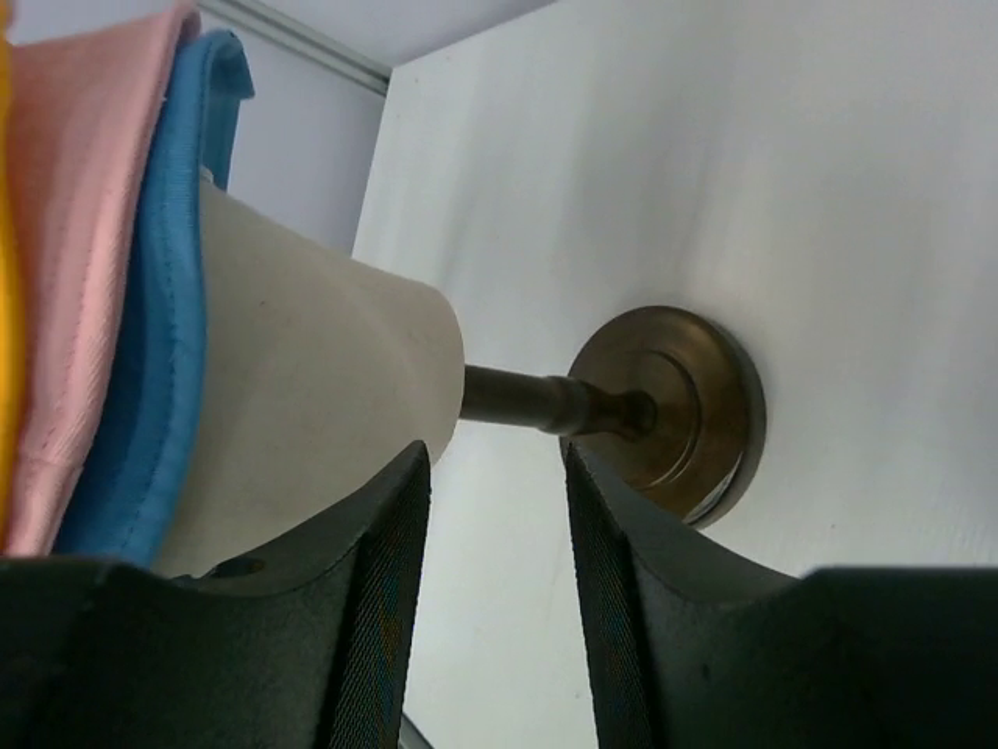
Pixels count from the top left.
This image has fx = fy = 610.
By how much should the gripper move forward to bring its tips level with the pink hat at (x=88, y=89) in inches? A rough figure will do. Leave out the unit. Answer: 2
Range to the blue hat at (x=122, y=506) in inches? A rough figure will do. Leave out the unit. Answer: 5
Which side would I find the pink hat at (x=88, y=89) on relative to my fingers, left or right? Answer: left
